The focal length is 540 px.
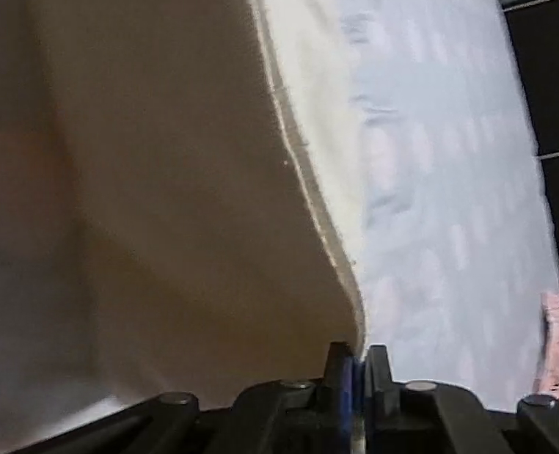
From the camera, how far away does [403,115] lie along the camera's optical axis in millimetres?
666

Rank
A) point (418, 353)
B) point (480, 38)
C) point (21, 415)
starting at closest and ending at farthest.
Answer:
point (21, 415)
point (418, 353)
point (480, 38)

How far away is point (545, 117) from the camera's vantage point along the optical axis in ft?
7.82

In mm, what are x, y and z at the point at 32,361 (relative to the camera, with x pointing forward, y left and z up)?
(242, 121, -64)

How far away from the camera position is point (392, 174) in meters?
0.61

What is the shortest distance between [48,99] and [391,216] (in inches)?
16.18

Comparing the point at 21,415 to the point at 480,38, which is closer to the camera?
the point at 21,415

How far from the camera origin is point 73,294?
0.864 ft

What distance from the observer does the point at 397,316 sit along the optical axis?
22.20 inches

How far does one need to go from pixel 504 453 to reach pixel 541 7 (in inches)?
108.75

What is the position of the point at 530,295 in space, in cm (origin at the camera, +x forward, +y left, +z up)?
(113.2, -55.6, -15.7)

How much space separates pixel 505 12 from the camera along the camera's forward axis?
238.4cm

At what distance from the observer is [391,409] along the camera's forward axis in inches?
3.65

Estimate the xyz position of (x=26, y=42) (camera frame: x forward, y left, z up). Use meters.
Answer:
(0.256, 0.136, 0.094)

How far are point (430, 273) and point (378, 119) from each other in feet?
0.66

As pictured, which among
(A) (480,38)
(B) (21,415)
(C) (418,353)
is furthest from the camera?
(A) (480,38)

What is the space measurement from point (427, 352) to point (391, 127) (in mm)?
267

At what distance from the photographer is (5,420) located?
0.739 ft

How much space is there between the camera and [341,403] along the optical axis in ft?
0.31

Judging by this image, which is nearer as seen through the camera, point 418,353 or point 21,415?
point 21,415

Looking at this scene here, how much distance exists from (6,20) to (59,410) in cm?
19.7

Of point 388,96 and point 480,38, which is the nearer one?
point 388,96

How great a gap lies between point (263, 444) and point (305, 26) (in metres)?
0.45
